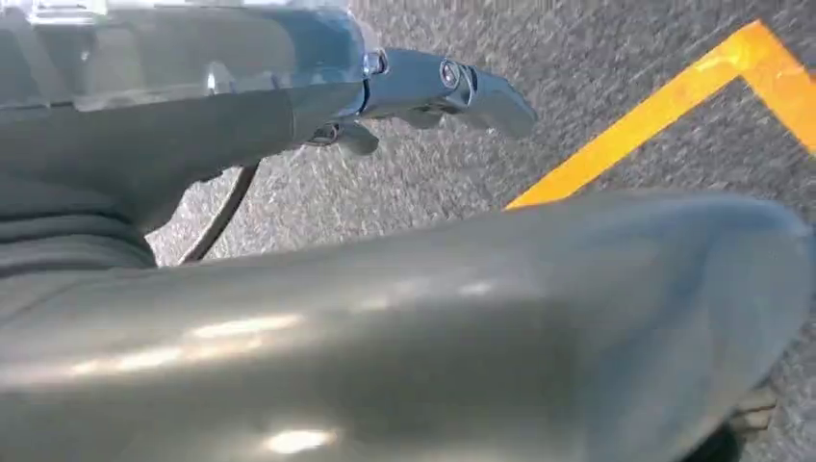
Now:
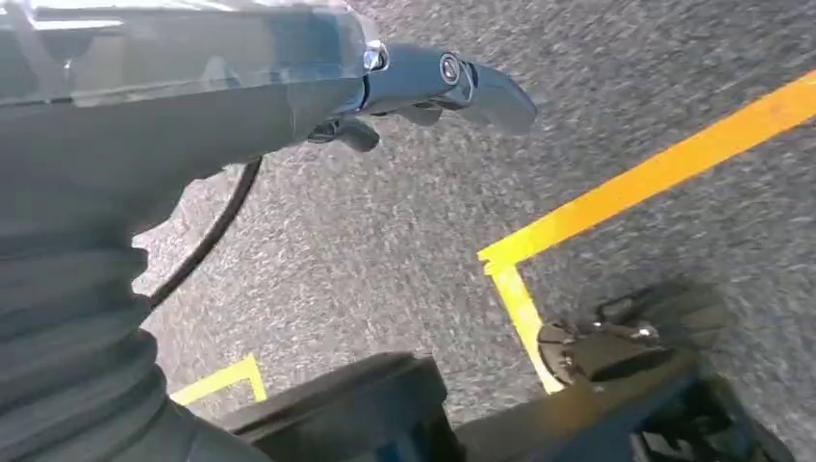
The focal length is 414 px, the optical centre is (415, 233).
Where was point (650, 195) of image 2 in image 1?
[589, 180]
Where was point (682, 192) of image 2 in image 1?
[614, 174]
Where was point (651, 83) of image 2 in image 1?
[575, 80]
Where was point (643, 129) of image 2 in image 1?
[573, 122]
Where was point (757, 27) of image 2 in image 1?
[654, 22]
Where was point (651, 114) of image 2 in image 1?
[578, 107]
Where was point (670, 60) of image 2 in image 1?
[587, 58]
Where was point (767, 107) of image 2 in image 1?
[673, 90]
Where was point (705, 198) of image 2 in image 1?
[635, 177]
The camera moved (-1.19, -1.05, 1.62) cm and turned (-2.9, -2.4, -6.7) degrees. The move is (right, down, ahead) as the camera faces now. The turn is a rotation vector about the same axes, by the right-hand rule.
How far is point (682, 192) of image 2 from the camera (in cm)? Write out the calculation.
Match in image 1: (614, 174)
Lens distortion: small
With the camera's turn undone = (614, 174) rotated by (2.9, 2.4, 6.7) degrees = (644, 176)
Shift in x = 644 − 682 = -38 px
Pixels from centre = 644 − 415 = 229 px
Depth = (focal length × move right − pixels from centre × move ahead) / shift = (414 × (-1.19) − 229 × 1.62) / (-38) = (-492.66 − 370.98) / (-38) = -863.64 / (-38) = 22.7 cm
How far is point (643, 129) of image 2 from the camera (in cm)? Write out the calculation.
Match in image 1: (573, 122)
Lens distortion: small
With the camera's turn undone = (573, 122) rotated by (2.9, 2.4, 6.7) degrees = (609, 118)
Shift in x = 609 − 643 = -34 px
Pixels from centre = 609 − 415 = 194 px
Depth = (focal length × move right − pixels from centre × move ahead) / shift = (414 × (-1.19) − 194 × 1.62) / (-34) = (-492.66 − 314.28) / (-34) = -806.94 / (-34) = 23.7 cm
